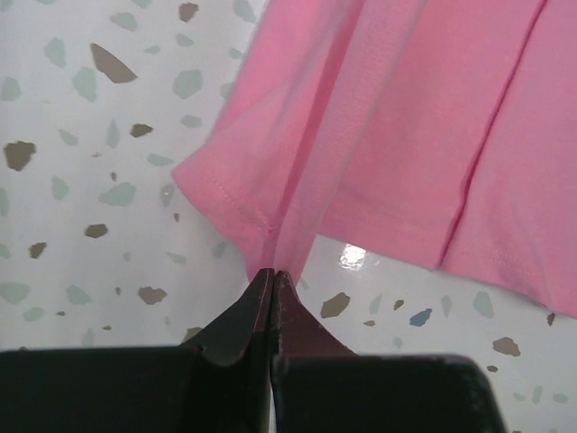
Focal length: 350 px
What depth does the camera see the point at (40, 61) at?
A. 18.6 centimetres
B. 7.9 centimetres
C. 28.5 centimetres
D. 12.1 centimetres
A. 18.6 centimetres
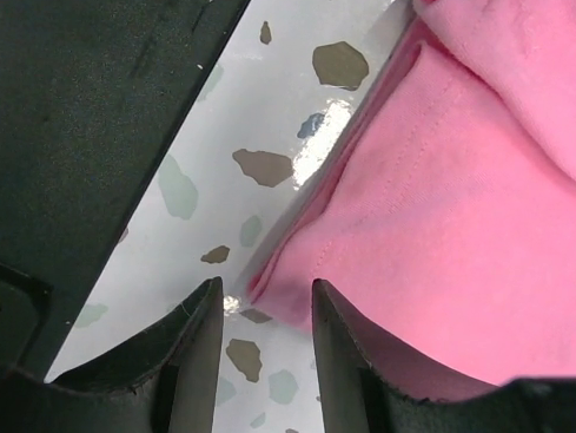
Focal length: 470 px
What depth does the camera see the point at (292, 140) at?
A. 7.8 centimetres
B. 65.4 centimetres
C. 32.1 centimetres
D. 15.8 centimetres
D. 15.8 centimetres
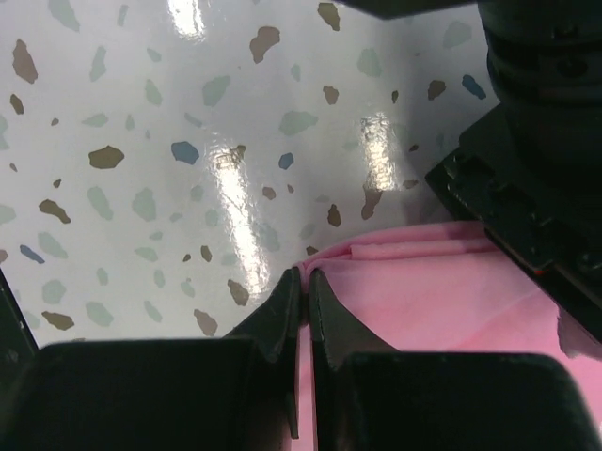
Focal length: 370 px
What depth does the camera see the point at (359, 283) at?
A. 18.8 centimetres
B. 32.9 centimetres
A. 18.8 centimetres
